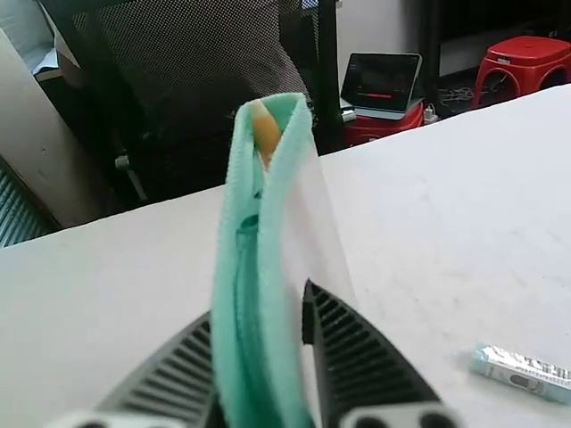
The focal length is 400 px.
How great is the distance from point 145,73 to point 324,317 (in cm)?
68.6

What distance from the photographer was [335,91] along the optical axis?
791mm

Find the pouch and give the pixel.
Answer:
(260, 295)

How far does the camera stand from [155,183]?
32.61 inches

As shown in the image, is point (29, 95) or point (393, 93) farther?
point (393, 93)

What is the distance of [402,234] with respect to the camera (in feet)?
1.29

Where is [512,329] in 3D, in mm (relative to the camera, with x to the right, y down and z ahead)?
(161, 81, 288)

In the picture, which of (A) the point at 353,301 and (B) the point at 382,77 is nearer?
(A) the point at 353,301

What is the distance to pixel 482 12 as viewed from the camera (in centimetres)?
214.1

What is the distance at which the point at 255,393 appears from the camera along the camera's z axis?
3.52 inches

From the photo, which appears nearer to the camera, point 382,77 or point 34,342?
point 34,342

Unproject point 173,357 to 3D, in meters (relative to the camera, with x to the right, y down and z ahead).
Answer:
(-0.026, 0.033, 0.093)

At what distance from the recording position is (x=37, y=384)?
317 mm

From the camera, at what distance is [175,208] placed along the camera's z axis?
1.645 feet

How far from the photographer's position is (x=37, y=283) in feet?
1.41

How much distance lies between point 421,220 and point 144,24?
0.53m

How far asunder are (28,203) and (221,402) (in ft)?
3.29

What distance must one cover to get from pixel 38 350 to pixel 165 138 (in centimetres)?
50.4
